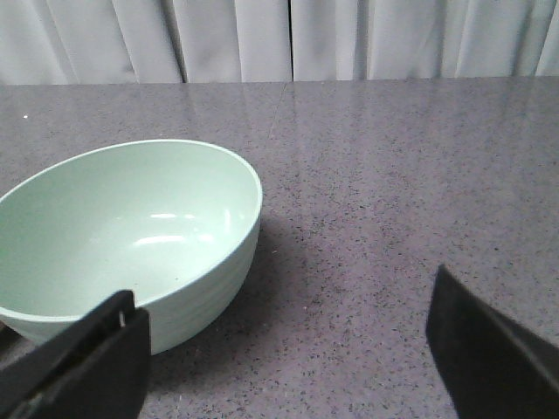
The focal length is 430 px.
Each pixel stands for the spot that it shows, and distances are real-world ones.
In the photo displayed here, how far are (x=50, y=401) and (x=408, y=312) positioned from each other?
11.83 inches

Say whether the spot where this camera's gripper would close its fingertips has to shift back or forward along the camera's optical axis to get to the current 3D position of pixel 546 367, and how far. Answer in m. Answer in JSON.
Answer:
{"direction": "back", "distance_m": 0.044}

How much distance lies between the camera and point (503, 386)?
3.19 inches

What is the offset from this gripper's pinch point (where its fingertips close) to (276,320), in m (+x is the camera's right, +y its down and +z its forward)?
(-0.003, 0.063, 0.219)

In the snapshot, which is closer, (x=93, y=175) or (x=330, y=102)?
(x=93, y=175)

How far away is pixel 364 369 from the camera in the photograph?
297mm

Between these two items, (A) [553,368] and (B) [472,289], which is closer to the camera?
(A) [553,368]

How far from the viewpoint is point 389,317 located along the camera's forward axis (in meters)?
0.331

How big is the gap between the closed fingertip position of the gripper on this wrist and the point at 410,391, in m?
0.209

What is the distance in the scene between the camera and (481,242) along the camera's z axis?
391 millimetres

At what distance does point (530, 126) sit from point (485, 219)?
0.724ft

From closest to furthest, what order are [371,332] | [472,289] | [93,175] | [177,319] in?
[177,319] < [371,332] < [472,289] < [93,175]

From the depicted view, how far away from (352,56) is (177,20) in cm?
29.4

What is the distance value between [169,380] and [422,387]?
171 millimetres

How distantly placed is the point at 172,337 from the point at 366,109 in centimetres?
47.0

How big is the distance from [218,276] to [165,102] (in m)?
0.521

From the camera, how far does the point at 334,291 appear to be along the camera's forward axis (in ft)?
1.169

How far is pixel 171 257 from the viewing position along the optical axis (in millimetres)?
387

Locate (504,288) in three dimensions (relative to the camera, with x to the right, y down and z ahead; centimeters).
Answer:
(18.2, 7.1, 34.6)

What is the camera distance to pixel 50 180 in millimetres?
353

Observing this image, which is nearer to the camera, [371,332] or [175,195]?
[371,332]

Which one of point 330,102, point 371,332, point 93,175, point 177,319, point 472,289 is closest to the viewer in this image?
point 177,319

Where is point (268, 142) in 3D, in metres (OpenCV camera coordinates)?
(-0.011, -0.076, 0.574)

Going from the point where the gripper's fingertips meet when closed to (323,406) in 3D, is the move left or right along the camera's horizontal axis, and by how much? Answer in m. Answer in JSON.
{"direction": "right", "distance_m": 0.027}

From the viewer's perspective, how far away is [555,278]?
0.351 m

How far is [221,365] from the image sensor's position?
0.308m

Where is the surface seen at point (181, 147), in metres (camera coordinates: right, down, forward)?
(-0.084, -0.045, 0.380)
